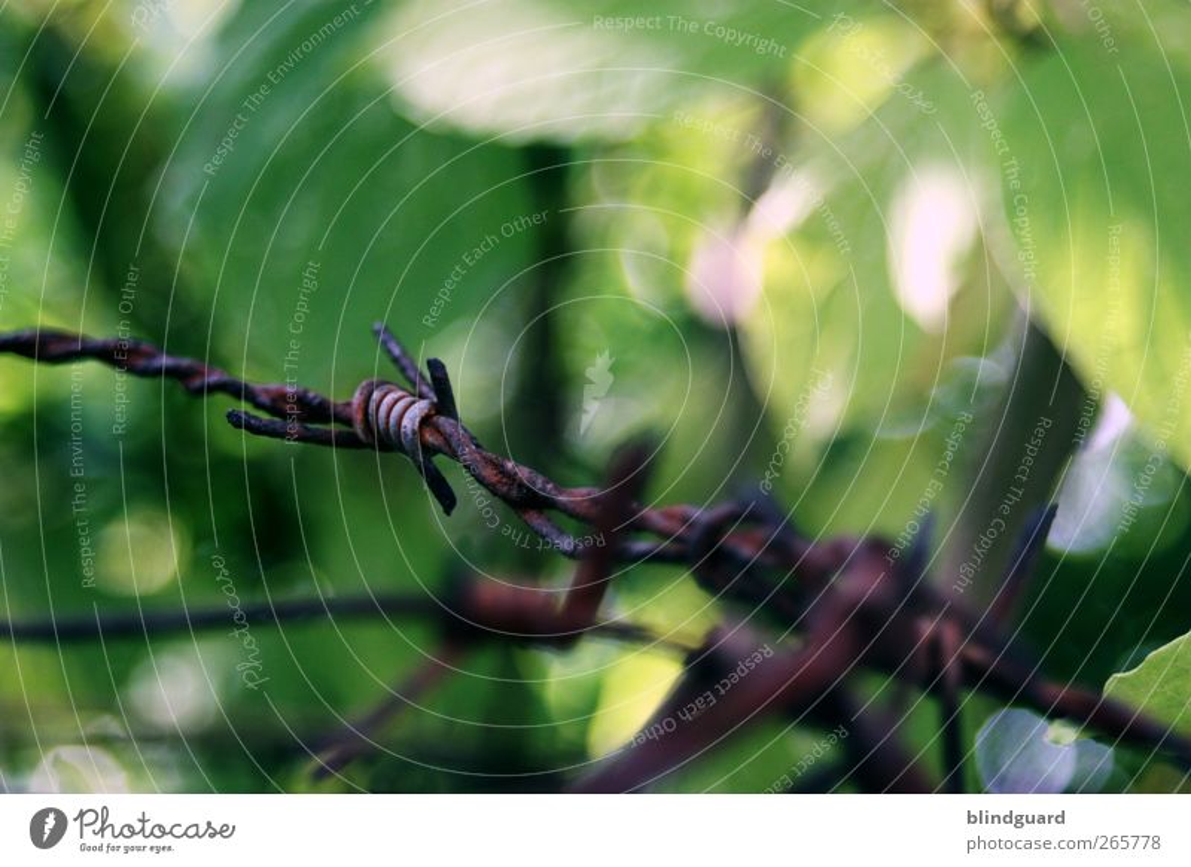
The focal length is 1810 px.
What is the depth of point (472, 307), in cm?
30.9
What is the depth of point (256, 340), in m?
0.306
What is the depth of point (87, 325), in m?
0.306
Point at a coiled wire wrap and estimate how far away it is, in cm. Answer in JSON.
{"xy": [399, 429], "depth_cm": 26.8}
